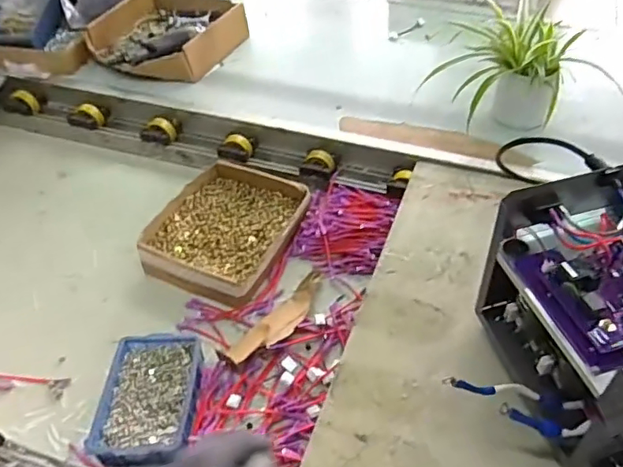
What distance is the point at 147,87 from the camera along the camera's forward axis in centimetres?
102.5

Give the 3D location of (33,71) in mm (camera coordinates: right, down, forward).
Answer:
(-491, -289, 1032)

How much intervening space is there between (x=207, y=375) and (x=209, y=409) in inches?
1.90

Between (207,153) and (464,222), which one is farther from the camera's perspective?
(207,153)

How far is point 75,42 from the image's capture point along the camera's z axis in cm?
110.3

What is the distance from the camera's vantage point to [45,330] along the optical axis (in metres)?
0.78

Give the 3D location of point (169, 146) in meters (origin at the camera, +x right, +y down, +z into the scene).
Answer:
(-0.243, -0.152, 0.985)

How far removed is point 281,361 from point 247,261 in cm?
16.1

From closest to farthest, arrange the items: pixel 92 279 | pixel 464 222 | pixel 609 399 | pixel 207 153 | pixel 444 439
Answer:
1. pixel 609 399
2. pixel 444 439
3. pixel 464 222
4. pixel 92 279
5. pixel 207 153

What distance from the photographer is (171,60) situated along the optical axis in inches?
39.53

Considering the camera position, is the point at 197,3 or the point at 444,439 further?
the point at 197,3

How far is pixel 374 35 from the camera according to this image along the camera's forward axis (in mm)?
1131

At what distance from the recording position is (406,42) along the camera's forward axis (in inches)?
43.33

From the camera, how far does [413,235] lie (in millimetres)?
737

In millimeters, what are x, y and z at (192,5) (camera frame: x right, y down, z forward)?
(-245, -478, 1185)

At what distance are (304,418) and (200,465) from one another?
22.3 cm

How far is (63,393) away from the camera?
0.71 metres

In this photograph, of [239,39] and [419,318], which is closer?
[419,318]

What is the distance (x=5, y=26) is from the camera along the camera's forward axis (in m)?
1.06

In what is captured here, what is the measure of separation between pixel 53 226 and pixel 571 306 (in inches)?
30.55

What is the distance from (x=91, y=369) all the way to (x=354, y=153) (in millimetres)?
494

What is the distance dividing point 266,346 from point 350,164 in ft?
1.14

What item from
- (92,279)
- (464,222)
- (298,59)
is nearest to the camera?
(464,222)
